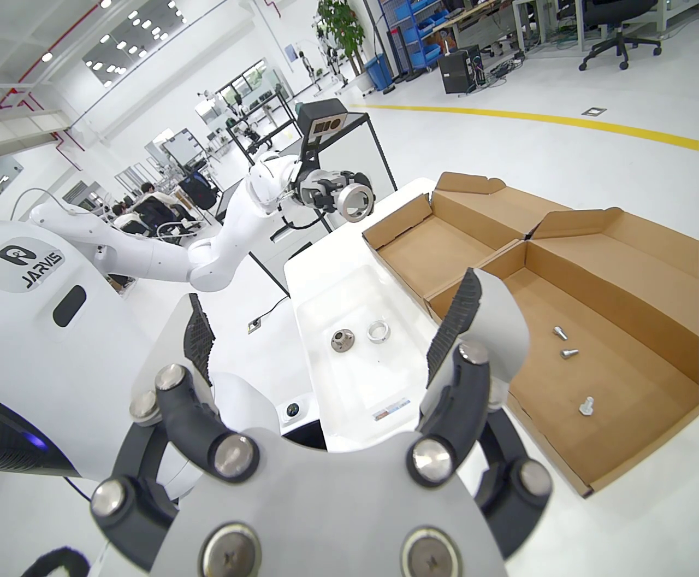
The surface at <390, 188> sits 3.6 ft from the camera.
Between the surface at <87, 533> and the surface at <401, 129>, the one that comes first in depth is the surface at <87, 533>.
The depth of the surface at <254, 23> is 13.4 ft.
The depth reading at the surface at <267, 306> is 7.4 ft.
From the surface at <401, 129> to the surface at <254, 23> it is 10.6 ft.
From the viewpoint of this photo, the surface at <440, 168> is 7.6 ft away.
